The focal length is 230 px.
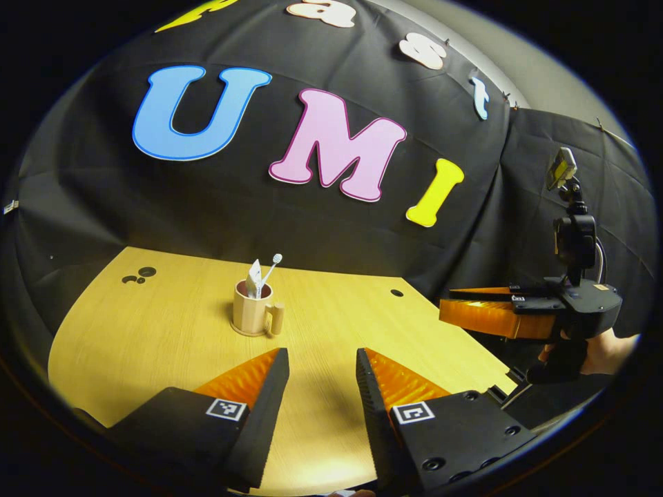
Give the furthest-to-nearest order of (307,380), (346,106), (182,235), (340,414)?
(182,235) → (346,106) → (307,380) → (340,414)

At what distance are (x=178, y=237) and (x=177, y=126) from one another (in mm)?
371

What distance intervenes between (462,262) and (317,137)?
87.8 cm

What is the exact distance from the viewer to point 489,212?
0.812 meters

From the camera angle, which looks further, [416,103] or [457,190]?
[457,190]

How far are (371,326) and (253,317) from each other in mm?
326

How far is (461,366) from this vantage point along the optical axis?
0.426 meters

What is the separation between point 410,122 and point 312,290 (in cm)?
68.1

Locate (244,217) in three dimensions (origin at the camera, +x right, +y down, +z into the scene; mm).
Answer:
(-250, -104, 593)

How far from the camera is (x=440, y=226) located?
834 millimetres

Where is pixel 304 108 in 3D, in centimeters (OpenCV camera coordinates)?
(-6.8, -40.7, 45.7)

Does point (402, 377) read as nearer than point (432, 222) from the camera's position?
Yes

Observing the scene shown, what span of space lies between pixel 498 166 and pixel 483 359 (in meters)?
0.904

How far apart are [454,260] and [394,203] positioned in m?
0.515

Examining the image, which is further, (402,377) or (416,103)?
(416,103)

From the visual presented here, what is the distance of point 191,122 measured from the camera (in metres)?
0.366

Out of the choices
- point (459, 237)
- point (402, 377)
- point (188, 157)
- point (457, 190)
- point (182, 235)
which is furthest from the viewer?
point (459, 237)

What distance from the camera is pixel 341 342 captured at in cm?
46.8

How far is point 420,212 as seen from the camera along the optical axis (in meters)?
0.771

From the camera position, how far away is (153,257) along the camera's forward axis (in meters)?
0.517

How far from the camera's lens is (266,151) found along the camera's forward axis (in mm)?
495

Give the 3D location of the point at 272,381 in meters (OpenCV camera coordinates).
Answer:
(-0.031, 0.079, 0.093)

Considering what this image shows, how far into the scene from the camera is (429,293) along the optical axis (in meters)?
1.039
